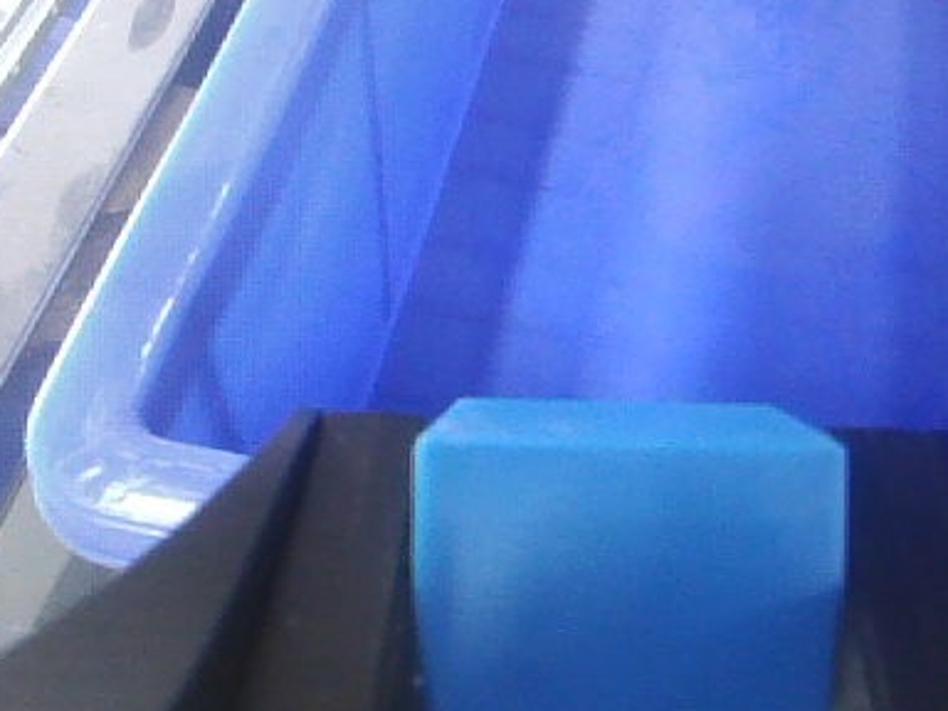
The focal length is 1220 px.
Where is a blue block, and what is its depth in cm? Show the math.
Location: (630, 564)
Opposite edges: (420, 640), (833, 640)
Apparent span = 833 − 420 = 413 px
Physical span ≈ 3.1 cm
Depth = focal length × physical span / apparent span = 1220 × 3.1 / 413 = 9.2 cm
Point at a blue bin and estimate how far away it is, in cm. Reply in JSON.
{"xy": [872, 65], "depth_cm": 50.7}
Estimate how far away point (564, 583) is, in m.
0.092
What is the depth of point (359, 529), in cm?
9.7
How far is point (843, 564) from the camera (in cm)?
9.2
